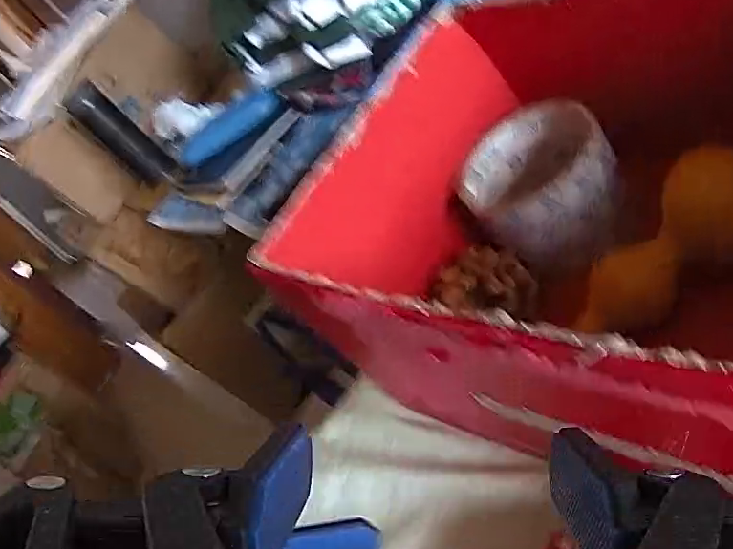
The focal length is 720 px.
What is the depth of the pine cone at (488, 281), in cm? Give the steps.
True size ≈ 5.2 cm
Endpoints: (438, 275), (537, 287)
Size in the image = √((537 − 438)² + (287 − 275)²) = 100 px
Depth = focal length × true size / size in the image = 720 × 5.2 / 100 = 37.4 cm
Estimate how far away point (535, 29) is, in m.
0.35
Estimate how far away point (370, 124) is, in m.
0.35
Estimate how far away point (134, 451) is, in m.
2.02
